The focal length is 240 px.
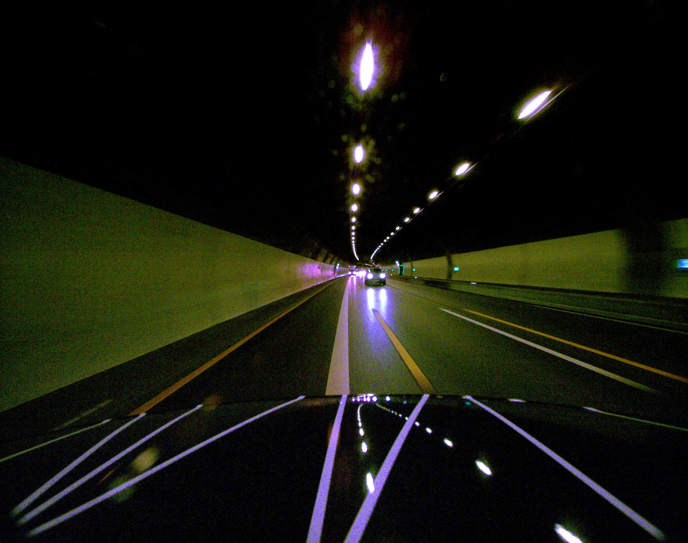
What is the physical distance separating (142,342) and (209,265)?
3.11 m

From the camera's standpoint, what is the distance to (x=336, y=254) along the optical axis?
4729cm

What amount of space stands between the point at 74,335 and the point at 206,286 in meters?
3.61

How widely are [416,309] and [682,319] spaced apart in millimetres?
6214

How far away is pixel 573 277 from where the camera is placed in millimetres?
13408

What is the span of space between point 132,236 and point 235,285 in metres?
4.56

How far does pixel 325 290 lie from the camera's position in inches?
825

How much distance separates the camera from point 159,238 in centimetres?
535

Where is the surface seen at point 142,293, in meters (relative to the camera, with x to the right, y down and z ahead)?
(-4.22, 0.41, 5.02)

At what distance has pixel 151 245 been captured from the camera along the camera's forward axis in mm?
5193

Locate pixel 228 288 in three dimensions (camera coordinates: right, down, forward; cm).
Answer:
(-417, 52, 867)

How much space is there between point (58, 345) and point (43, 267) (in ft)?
3.75

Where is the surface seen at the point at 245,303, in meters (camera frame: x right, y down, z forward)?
(-4.00, 1.16, 9.67)

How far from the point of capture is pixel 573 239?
43.6 ft

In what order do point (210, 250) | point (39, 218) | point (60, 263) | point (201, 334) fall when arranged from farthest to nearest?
point (210, 250), point (201, 334), point (60, 263), point (39, 218)

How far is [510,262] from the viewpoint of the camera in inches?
743

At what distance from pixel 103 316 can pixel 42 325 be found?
847 mm

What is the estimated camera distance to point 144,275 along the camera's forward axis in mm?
5087

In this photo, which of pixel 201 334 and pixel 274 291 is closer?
pixel 201 334

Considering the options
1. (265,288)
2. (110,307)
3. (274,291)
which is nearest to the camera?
(110,307)

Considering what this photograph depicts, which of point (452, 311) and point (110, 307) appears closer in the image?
point (110, 307)

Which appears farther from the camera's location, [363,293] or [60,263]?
[363,293]

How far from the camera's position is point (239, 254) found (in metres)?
9.32
